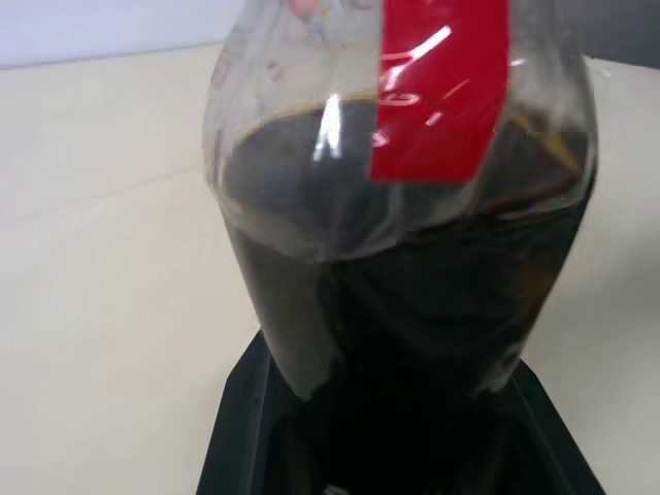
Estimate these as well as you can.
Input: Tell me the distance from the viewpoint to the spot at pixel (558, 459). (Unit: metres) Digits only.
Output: 0.058
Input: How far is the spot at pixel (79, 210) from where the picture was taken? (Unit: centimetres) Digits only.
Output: 25.6
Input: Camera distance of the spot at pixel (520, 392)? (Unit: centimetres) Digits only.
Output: 6.7
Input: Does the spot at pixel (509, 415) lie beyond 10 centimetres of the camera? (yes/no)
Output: no
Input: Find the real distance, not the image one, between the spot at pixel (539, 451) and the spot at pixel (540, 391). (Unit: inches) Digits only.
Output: 0.5
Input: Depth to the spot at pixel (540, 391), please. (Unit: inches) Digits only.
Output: 2.8
